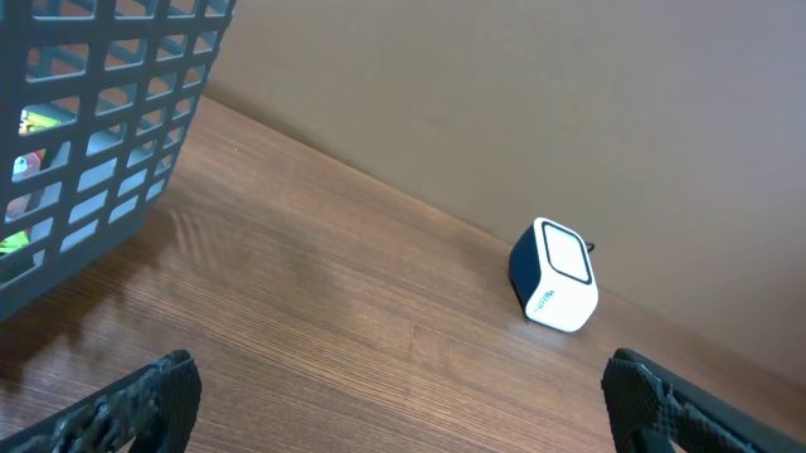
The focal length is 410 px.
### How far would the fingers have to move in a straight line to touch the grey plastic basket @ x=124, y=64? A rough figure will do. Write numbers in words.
Nineteen centimetres.

